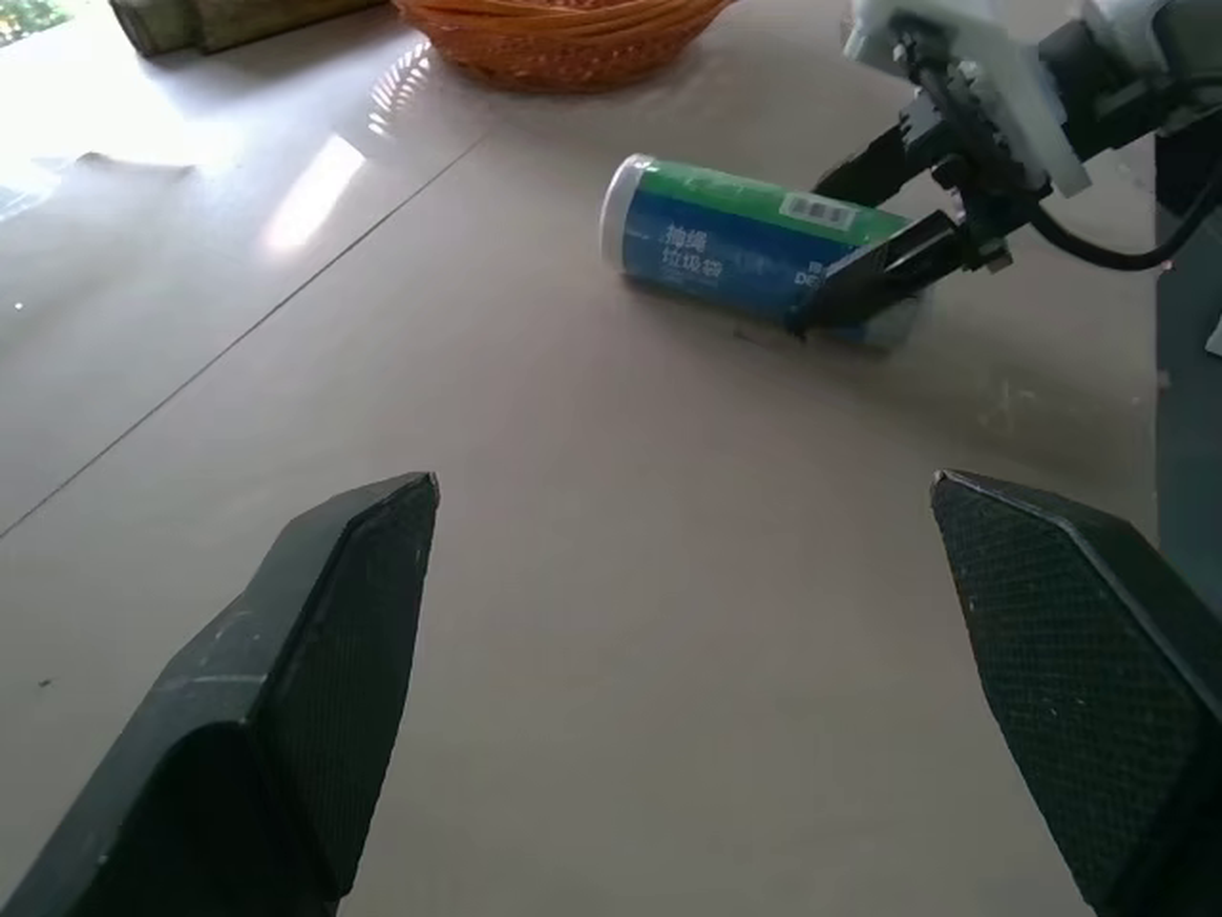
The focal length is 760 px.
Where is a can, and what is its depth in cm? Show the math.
Position in the image: (739, 243)
Endpoints: (732, 306), (762, 181)
Size in the image = sqrt((762 - 732)^2 + (306 - 181)^2) = 129 px
Actual size: about 5.5 cm
Distance = focal length * actual size / size in the image = 760 * 5.5 / 129 = 32.4 cm
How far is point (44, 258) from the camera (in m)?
0.385
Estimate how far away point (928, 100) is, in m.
0.273
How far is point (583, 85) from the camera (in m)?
0.494
